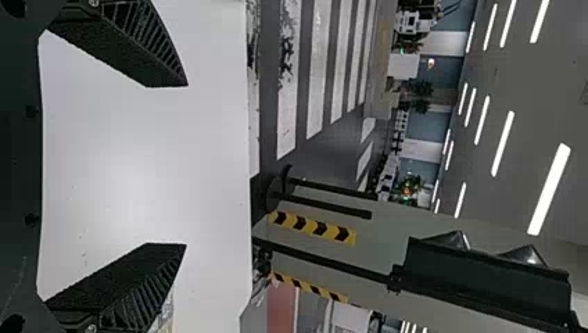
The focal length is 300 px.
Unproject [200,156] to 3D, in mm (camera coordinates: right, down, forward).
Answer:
(-167, -16, 536)

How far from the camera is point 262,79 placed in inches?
87.19

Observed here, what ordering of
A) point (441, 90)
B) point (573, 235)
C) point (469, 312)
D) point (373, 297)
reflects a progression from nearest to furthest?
point (469, 312) → point (373, 297) → point (573, 235) → point (441, 90)

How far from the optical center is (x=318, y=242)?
2641 millimetres

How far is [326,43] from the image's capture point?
3.375 metres

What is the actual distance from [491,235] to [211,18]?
2.914m

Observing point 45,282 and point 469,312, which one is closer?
point 45,282

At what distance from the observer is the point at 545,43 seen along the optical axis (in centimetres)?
447.0

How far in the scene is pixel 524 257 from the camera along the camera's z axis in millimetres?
1580

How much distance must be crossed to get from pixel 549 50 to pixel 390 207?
142.40 inches

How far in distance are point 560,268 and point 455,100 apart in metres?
12.852

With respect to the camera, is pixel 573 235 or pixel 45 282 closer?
pixel 45 282

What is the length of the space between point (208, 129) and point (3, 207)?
1.432 ft

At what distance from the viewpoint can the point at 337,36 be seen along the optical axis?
12.229 feet

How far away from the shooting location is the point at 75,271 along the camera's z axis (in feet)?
1.169

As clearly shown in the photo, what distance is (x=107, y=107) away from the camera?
1.180 feet

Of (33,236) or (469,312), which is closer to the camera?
(33,236)

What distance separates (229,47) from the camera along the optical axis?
1.823 ft

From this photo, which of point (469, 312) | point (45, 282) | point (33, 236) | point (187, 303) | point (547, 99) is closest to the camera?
point (33, 236)

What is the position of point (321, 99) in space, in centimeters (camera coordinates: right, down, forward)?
(31.8, -78.0, 356.4)

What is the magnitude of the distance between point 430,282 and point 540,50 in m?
4.965

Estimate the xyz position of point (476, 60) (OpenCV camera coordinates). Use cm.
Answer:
(621.6, -357.9, 1017.7)

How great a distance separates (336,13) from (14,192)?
3.904 metres
